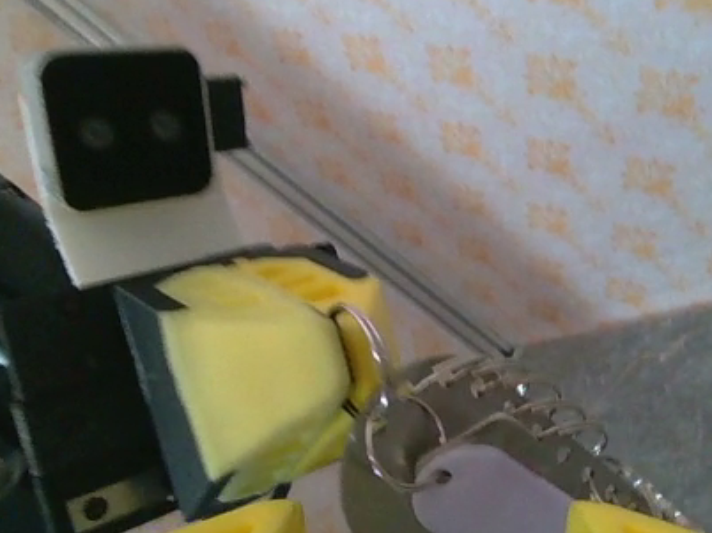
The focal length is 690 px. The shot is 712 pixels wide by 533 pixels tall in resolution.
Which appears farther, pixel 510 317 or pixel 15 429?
pixel 510 317

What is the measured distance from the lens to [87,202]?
0.626 feet

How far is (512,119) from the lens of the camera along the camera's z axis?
2.025 ft

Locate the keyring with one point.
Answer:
(495, 512)

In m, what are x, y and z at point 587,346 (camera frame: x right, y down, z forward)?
(0.273, 0.094, 0.792)

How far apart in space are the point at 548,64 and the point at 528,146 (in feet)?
0.34

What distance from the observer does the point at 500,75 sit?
58.2 centimetres

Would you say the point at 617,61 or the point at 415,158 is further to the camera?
the point at 415,158

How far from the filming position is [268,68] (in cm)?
76.1

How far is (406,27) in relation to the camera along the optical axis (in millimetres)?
600

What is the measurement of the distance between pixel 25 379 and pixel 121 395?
2.3 cm

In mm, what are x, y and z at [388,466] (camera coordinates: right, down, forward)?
(6, 37, 129)

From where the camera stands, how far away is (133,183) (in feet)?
0.65

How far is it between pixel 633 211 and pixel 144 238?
531mm

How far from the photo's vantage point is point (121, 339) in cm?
19.0

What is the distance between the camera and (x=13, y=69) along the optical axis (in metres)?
0.83

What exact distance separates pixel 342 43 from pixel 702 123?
1.098 ft

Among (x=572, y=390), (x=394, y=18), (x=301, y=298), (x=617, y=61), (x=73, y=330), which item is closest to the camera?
(x=301, y=298)
